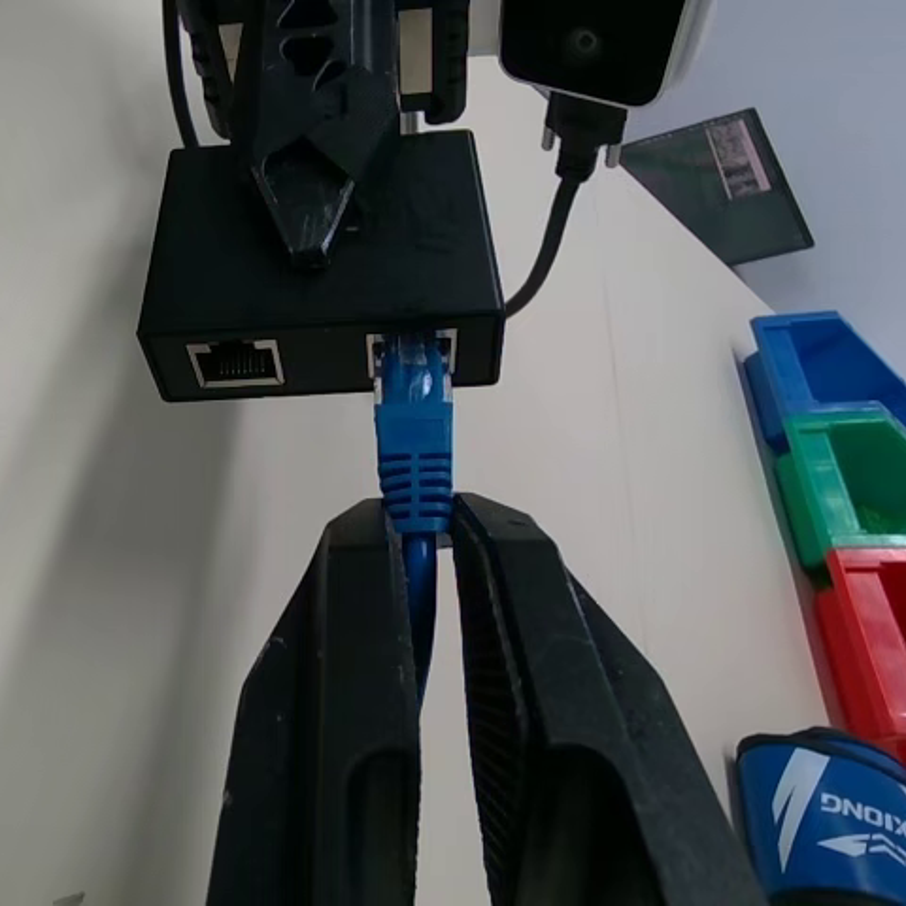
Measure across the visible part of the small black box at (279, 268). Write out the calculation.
True size: about 5.4 cm
Opposite edges: (150, 276), (493, 256)
Size in the image = sqrt((493 - 150)^2 + (276 - 256)^2) = 344 px
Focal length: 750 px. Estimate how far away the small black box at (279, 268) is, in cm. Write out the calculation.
Distance from the camera = focal length * true size / size in the image = 750 * 5.4 / 344 = 11.8 cm
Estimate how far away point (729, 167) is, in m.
1.002
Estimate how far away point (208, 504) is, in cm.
23.3
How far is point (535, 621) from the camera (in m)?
0.069
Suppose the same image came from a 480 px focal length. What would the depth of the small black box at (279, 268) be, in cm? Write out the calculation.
Distance from the camera = focal length * true size / size in the image = 480 * 5.4 / 344 = 7.5 cm
